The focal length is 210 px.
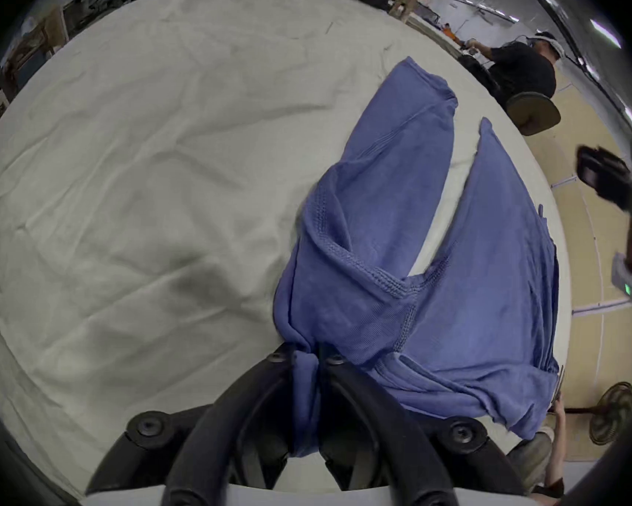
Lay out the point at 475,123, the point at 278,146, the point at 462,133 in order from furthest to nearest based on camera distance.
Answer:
the point at 475,123, the point at 462,133, the point at 278,146

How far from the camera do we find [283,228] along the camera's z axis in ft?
0.304

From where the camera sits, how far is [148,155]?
75 millimetres

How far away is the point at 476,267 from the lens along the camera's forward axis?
13.4cm

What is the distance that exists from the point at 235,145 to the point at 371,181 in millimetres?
76

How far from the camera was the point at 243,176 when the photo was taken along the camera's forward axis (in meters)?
0.089

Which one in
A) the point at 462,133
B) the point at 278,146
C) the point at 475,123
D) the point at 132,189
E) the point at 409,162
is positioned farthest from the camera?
the point at 475,123

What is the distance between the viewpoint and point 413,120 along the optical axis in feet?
0.430

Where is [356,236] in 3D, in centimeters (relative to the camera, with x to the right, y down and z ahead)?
(2.1, -0.8, 10.4)

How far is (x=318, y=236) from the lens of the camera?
9.5 cm

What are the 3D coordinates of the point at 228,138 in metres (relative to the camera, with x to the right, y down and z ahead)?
(-0.044, -0.058, 0.090)

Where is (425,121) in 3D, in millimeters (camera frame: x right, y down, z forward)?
(90, -107, 136)

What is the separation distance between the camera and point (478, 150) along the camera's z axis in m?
0.181

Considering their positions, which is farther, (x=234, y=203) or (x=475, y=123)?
(x=475, y=123)

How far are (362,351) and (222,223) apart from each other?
0.094 m

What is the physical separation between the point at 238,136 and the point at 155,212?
0.182ft

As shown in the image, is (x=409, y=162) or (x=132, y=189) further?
(x=409, y=162)

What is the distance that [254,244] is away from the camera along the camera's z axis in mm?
86

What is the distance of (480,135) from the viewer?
205 millimetres

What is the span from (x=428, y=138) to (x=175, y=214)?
0.176 metres

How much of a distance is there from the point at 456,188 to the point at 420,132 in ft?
0.183

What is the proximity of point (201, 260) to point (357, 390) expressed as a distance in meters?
0.080

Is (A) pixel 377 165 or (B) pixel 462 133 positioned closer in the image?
(A) pixel 377 165
